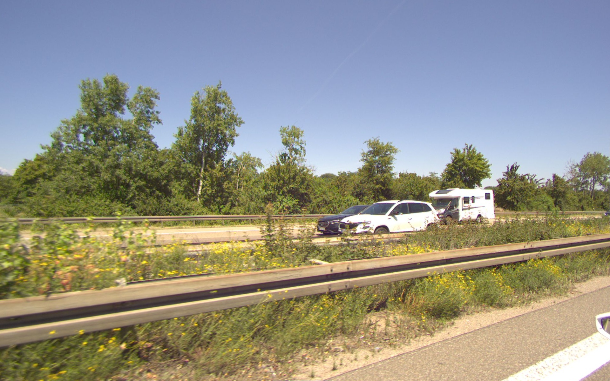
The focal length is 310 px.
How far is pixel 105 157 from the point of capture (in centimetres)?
2080

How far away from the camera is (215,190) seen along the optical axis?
84.2ft

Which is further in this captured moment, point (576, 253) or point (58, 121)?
point (58, 121)

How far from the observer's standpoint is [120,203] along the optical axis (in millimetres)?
21890

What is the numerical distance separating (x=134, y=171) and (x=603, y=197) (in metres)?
87.5

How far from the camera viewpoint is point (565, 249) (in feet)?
20.7

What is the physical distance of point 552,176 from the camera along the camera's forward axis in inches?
2140

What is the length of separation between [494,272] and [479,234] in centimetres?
79

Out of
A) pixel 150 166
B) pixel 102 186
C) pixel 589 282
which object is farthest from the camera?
pixel 150 166

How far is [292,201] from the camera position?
27.7 m

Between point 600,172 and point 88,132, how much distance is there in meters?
86.2

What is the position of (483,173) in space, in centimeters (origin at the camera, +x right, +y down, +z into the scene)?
(2291, -245, 4077)

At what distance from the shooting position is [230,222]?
959 inches

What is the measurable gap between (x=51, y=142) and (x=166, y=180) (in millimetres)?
7579

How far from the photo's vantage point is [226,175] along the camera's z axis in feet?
86.2

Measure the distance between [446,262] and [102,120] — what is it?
978 inches

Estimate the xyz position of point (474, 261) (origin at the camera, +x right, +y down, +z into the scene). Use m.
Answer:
(2.52, 0.99, 4.72)

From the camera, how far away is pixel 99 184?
21143 millimetres

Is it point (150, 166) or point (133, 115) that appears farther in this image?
point (133, 115)

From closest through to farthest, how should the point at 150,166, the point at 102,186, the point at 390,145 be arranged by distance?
the point at 102,186 → the point at 150,166 → the point at 390,145

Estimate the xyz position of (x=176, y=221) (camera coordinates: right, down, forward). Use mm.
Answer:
(-9536, 2016, 22833)

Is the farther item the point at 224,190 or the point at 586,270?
the point at 224,190

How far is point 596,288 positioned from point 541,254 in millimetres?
897
